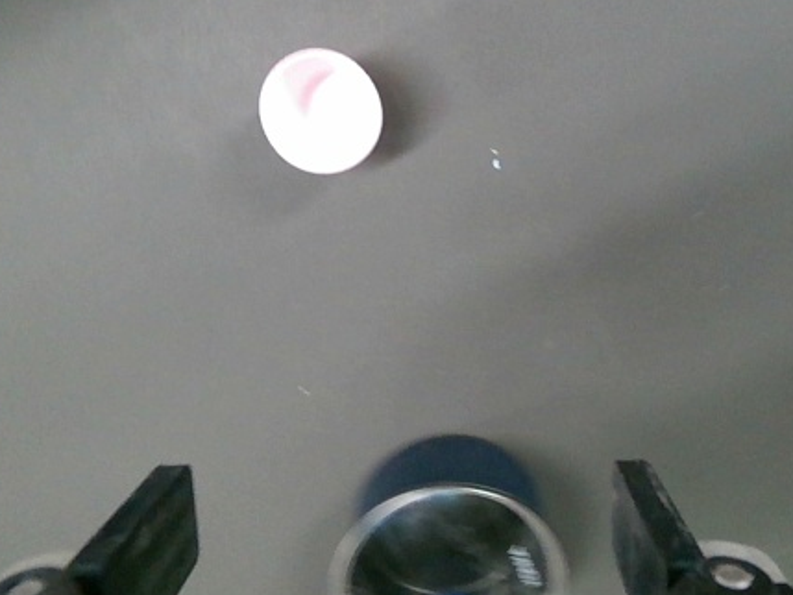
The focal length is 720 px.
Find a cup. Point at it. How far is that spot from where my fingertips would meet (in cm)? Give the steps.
Where the fingertips would meet: at (406, 509), depth ≈ 16.4 cm
Cup: at (320, 109), depth ≈ 48.5 cm
Ahead = object depth - fingertip depth = 48.5 - 16.4 = 32.1 cm
Right of the fingertips ≈ -7.8 cm
Down from the fingertips ≈ -14.9 cm
Total distance = √(ahead² + right² + down²) = √(32.1² + (-7.8)² + (-14.9)²) = 36.2 cm
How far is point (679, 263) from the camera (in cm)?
57.3
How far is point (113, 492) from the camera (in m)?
0.60
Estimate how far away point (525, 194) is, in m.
0.56
